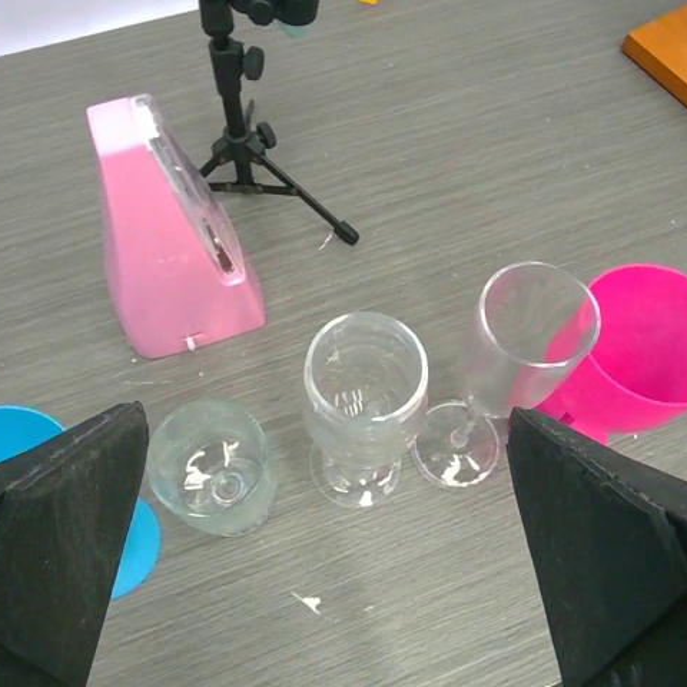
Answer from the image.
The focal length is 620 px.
Without any mirroring error, which side of the gripper does the pink cup show up on in the camera image, right or left?
(A) left
(B) right
Answer:
B
To extend this photo's scene beyond the gripper, continuing away from the pink cup, should I add canvas on the left or right edge?
(A) right
(B) left
Answer:
B
